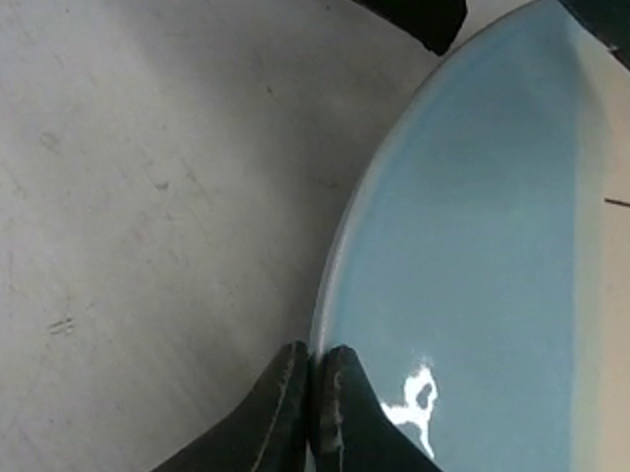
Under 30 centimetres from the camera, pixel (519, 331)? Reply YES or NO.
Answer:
YES
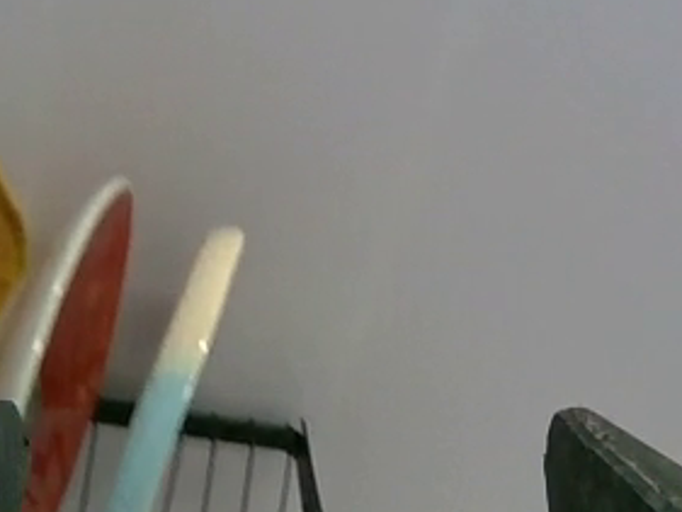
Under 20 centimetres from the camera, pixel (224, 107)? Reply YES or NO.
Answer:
NO
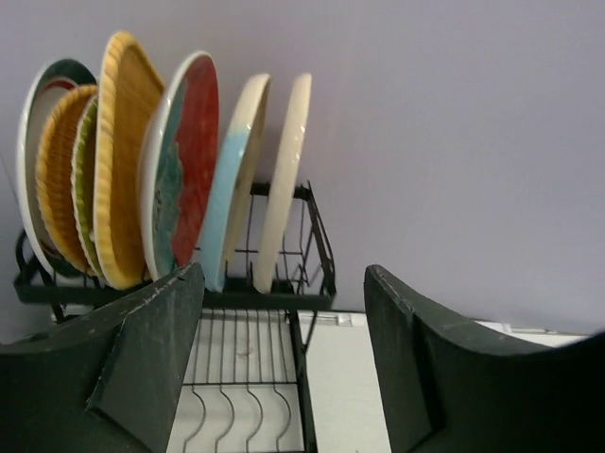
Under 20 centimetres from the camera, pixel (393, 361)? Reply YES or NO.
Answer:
YES
